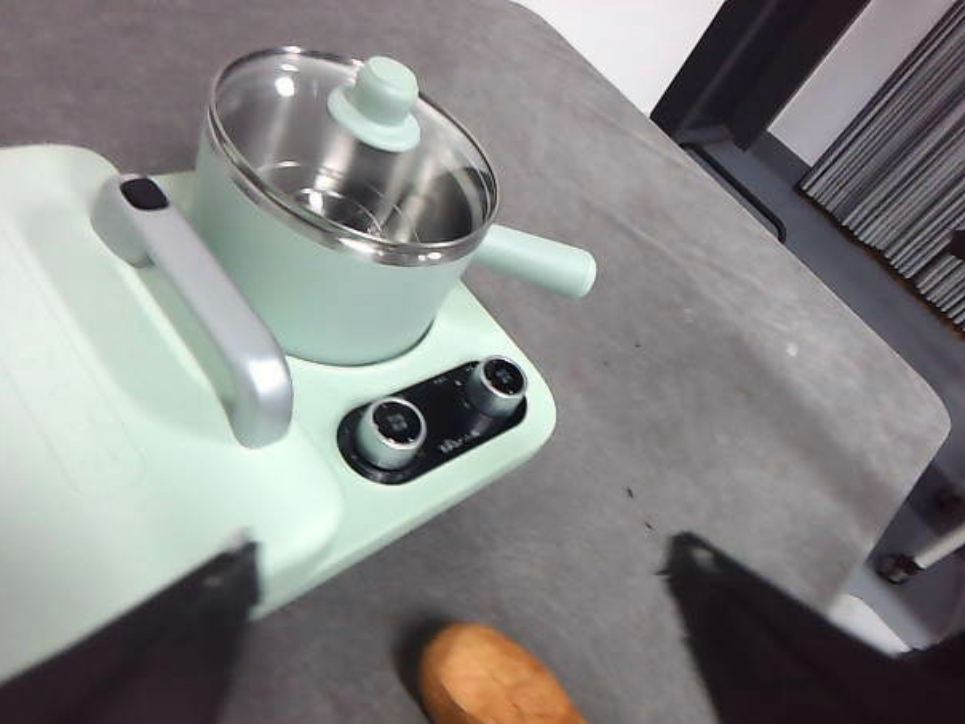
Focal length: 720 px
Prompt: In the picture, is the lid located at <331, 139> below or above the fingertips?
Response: Above

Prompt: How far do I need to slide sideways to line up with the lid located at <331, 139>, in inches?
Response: 2.8 inches to the left

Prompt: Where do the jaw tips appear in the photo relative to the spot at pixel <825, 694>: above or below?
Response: Above

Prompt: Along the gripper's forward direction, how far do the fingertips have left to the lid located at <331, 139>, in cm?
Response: Approx. 28.8 centimetres

